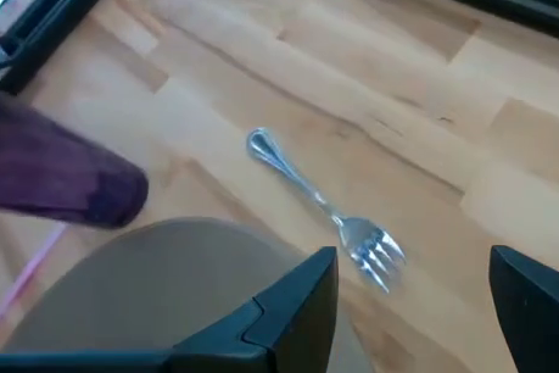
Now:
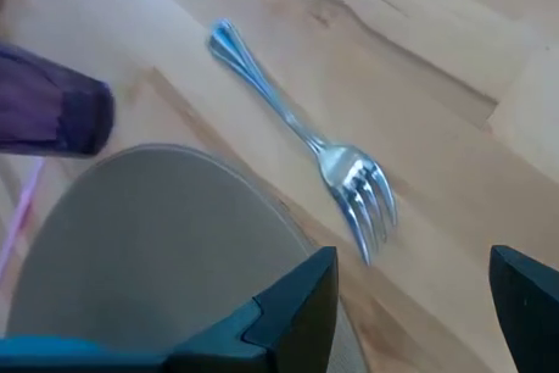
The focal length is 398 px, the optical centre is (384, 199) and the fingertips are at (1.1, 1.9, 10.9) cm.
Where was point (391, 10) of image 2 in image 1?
[393, 133]
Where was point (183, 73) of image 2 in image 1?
[219, 164]
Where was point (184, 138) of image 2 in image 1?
[218, 213]
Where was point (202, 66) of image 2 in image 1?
[238, 160]
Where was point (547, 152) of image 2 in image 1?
[499, 225]
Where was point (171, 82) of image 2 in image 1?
[208, 170]
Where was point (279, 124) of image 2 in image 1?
[305, 203]
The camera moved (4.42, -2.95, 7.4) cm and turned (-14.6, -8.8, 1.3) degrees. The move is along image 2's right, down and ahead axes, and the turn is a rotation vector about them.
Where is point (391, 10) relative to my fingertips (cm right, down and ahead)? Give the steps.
In image 1: (393, 133)
Lens distortion: small
With the camera's turn undone = (393, 133) rotated by (14.6, 8.8, -1.3) degrees = (456, 18)
Disparity in x = 456 - 391 = 65 px
Pixels from centre = 456 - 384 = 72 px
Depth = (focal length * move right - pixels from centre * move ahead) / disparity = (398 * 4.42 - 72 * 7.4) / 65 = (1759.16 - 532.8) / 65 = 1226.36 / 65 = 18.9 cm
Right of the camera = (x - centre x) * depth / focal length = (391 - 384) * 18.9 / 398 = 0.3 cm
Down from the camera = (y - centre y) * depth / focal length = (10 - 199) * 18.9 / 398 = -9.0 cm
From the fingertips = (right, down, depth) - fingertips = (0.3, -9.0, 18.9) - (1.1, 1.9, 10.9) = (-0.8, -10.9, 8.0) cm
If I closed now, would that point be between the fingertips? no
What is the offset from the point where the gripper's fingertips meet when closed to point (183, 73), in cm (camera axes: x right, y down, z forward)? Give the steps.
In image 1: (219, 164)
Lens distortion: small
With the camera's turn undone = (219, 164) rotated by (14.6, 8.8, -1.3) degrees = (278, 65)
Disparity in x = 278 - 183 = 95 px
Pixels from centre = 278 - 384 = -106 px
Depth = (focal length * move right - pixels from centre * move ahead) / disparity = (398 * 4.42 - (-106) * 7.4) / 95 = (1759.16 - (-784.4)) / 95 = 2543.56 / 95 = 26.8 cm
Right of the camera = (x - centre x) * depth / focal length = (183 - 384) * 26.8 / 398 = -13.5 cm
Down from the camera = (y - centre y) * depth / focal length = (73 - 199) * 26.8 / 398 = -8.5 cm
From the fingertips = (right, down, depth) - fingertips = (-13.5, -8.5, 26.8) - (1.1, 1.9, 10.9) = (-14.6, -10.4, 15.9) cm
If I closed now, would that point be between the fingertips? no
